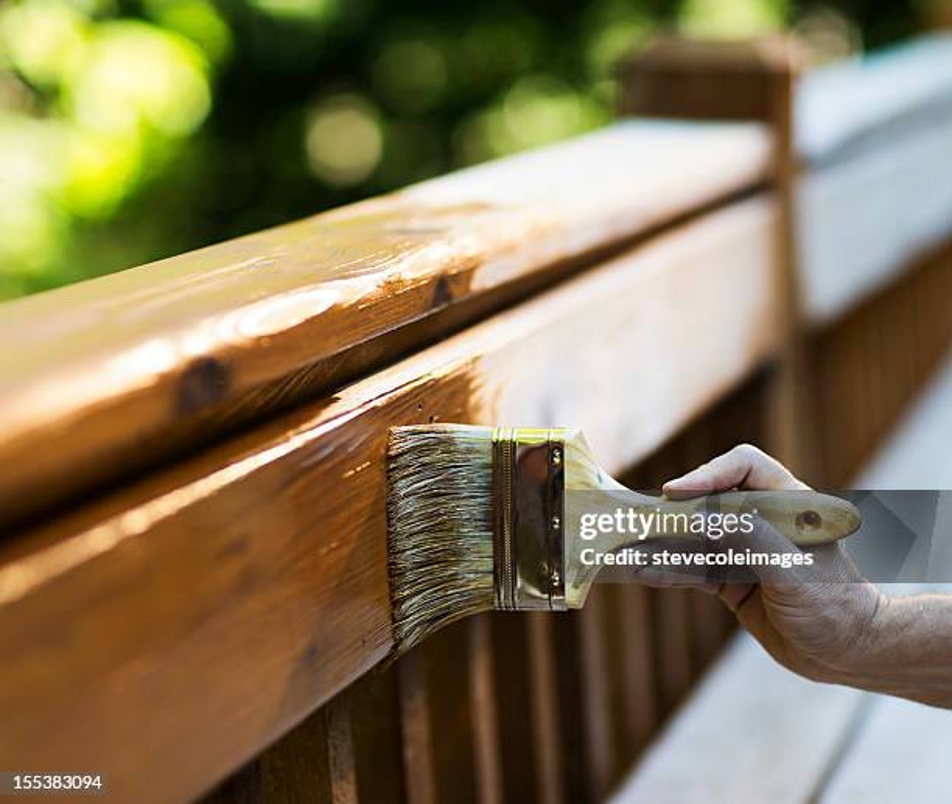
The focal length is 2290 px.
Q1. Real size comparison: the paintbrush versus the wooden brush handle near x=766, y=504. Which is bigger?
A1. The paintbrush is bigger in reality.

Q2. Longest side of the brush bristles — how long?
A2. 8.8 centimetres, roughly.

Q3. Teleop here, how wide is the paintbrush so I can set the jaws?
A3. 7.4 centimetres wide.

